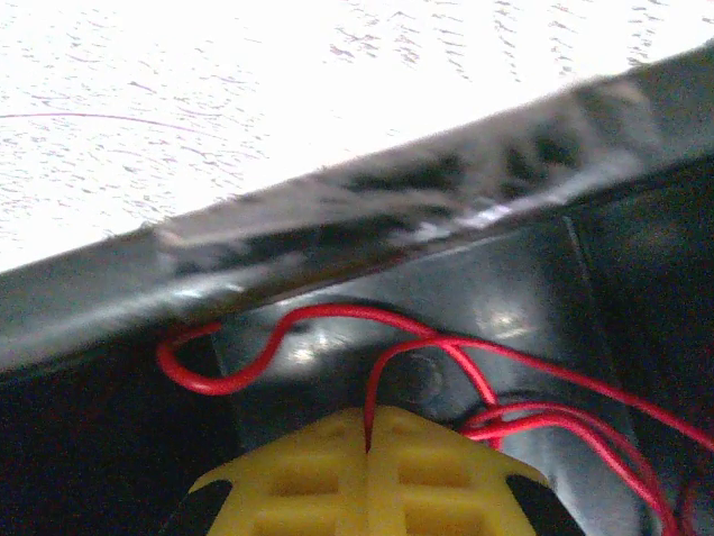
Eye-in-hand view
From where the picture was taken, the point at (214, 341) is about 114 millimeters away.
Between the point at (594, 217) and the point at (277, 456), the one closer to the camera is the point at (277, 456).
The picture puts the point at (518, 243) at a depth of 107 millimeters.
The camera sees the point at (156, 96) at a depth of 121 millimeters.
Relative to the camera, the point at (397, 62) sits at a depth of 116 millimeters.
The distance between the lens and the point at (52, 197) is 124 millimeters.
